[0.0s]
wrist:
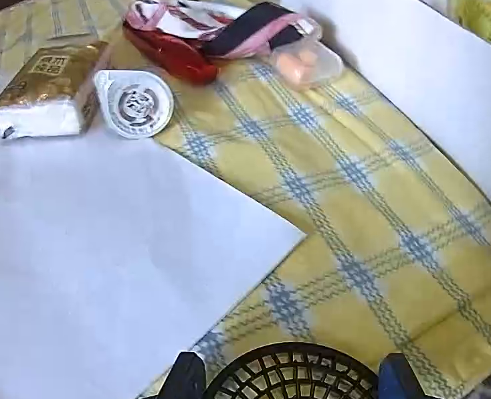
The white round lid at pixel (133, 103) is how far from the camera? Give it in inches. ~7.6in.
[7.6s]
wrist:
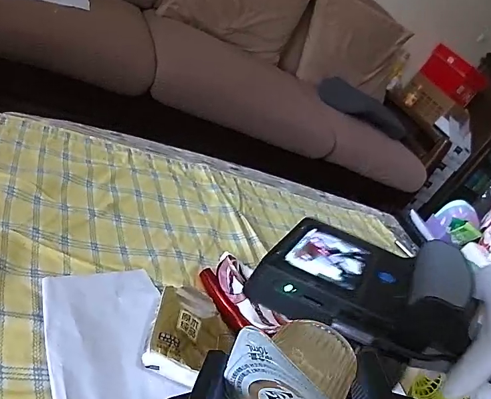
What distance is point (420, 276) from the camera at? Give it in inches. ~7.2in.
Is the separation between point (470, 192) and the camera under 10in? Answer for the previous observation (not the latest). Yes.
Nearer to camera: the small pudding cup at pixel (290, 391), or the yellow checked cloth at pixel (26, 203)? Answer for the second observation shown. The small pudding cup.
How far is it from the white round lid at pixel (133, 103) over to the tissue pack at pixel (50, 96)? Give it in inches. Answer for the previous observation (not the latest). ~1.8in.
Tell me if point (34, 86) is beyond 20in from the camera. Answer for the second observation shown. Yes.
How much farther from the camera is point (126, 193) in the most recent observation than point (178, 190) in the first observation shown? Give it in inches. 10.6in.
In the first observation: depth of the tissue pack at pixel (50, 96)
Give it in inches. ~7.5in.
